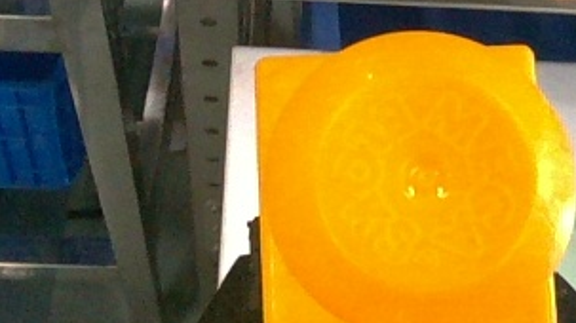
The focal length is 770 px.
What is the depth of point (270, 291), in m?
0.077
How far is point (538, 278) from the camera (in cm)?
7.5
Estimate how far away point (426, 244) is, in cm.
7.1
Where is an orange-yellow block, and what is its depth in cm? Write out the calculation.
Location: (417, 164)
Edge pixels: (264, 299), (551, 292)
Size in the image = sqrt((551 - 264)**2 + (299 - 292)**2) = 287 px
Actual size ~ 2.9 cm
Depth = focal length * actual size / size in the image = 770 * 2.9 / 287 = 7.8 cm
